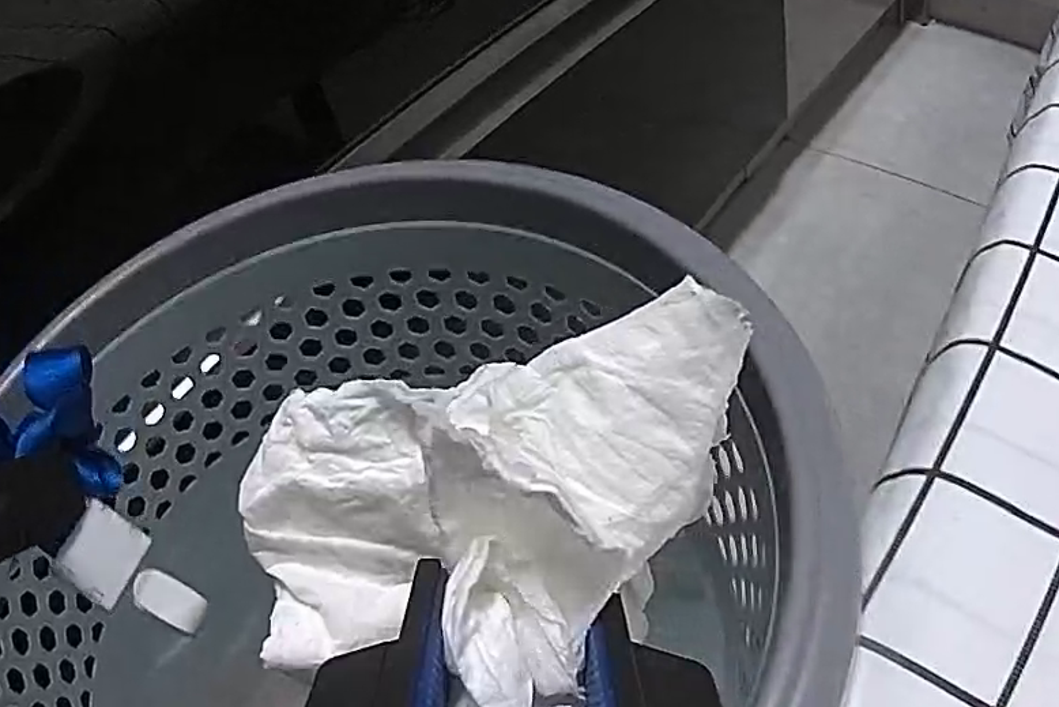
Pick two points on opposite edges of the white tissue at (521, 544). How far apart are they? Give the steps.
Physical size: about 5.1 cm
Edge pixels: (473, 376), (565, 693)
Size in pixels = sqrt((565 - 473)^2 + (693 - 376)^2) = 330 px
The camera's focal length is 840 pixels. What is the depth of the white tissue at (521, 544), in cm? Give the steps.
Distance = focal length * physical size / size in pixels = 840 * 5.1 / 330 = 13.0 cm
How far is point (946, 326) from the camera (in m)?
0.22
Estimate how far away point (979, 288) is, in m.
0.22
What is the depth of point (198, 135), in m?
0.35
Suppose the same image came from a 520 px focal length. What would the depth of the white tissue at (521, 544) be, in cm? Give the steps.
Distance = focal length * physical size / size in pixels = 520 * 5.1 / 330 = 8.0 cm
